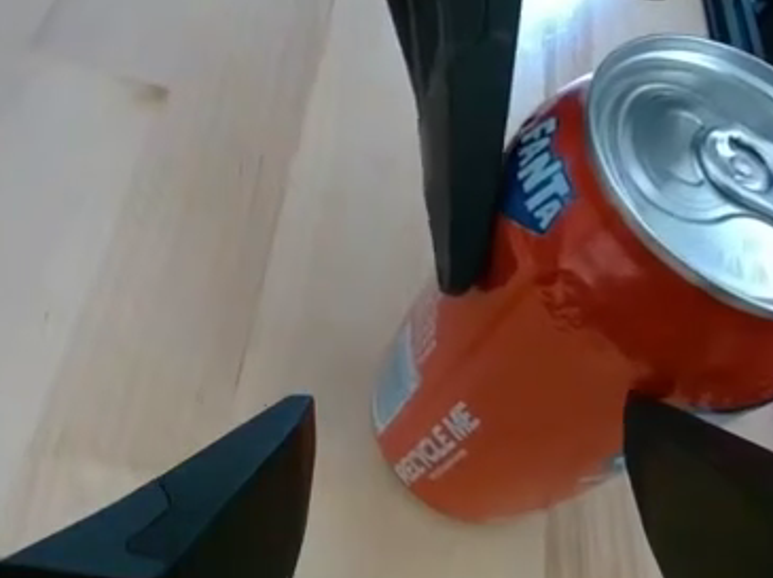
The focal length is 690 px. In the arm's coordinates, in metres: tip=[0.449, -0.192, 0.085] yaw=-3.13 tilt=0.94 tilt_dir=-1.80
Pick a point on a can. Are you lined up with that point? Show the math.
Can: at (695, 233)
Going straight down, the gripper lands at: (345, 545)
Offset right in the picture: about 0.021 m
Offset up in the picture: about 0.018 m
Picture right, in the arm's axes = (cos(yaw), sin(yaw)) = (cos(-3.13), sin(-3.13)) = (-1.000, -0.012)
Picture up, in the arm's axes = (-sin(yaw), cos(yaw)) = (0.012, -1.000)
Move = offset right * picture right + offset up * picture up = 0.021 * (-1.000, -0.012) + 0.018 * (0.012, -1.000) = (-0.021, -0.018) m
New position = tip + move = (0.449, -0.192) + (-0.021, -0.018) = (0.428, -0.210) m
Distance to move = sqrt((-0.021)^2 + (-0.018)^2) = 0.028 m
Lined up (within 0.02 m)? 0.028 >= 0.02, so no
